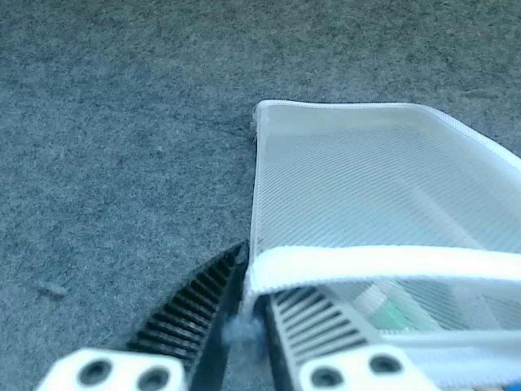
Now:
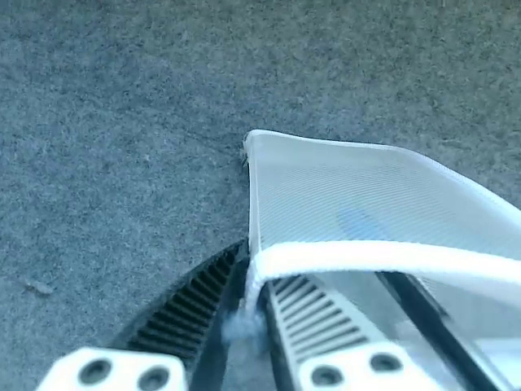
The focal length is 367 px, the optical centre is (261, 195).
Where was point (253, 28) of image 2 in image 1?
[256, 21]
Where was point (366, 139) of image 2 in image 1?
[381, 101]
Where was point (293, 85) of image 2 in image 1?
[300, 64]
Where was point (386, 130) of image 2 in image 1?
[402, 92]
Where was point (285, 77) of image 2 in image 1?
[291, 58]
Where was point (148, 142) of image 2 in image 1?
[161, 135]
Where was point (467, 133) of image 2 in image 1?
[491, 83]
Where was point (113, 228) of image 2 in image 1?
[128, 221]
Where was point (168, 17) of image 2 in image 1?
[177, 24]
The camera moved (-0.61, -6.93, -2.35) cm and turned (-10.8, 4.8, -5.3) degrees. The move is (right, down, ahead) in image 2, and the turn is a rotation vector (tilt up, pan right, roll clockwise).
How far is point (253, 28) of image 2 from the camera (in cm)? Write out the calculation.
In image 1: (256, 21)
Lens distortion: small
With the camera's turn undone = (256, 21) rotated by (10.8, -4.8, 5.3) degrees = (244, -75)
Disparity in y = -75 - 28 = -103 px
Pixels from centre = -75 - 195 = -270 px
Depth = (focal length * move down - pixels from centre * move ahead) / disparity = (367 * (-6.93) - (-270) * (-2.35)) / (-103) = (-2543.31 - 634.5) / (-103) = -3177.81 / (-103) = 30.9 cm
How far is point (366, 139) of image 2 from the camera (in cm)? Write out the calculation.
In image 1: (381, 101)
Lens distortion: small
With the camera's turn undone = (381, 101) rotated by (10.8, -4.8, 5.3) degrees = (366, 37)
Disparity in y = 37 - 139 = -102 px
Pixels from centre = 37 - 195 = -158 px
Depth = (focal length * move down - pixels from centre * move ahead) / disparity = (367 * (-6.93) - (-158) * (-2.35)) / (-102) = (-2543.31 - 371.3) / (-102) = -2914.61 / (-102) = 28.6 cm
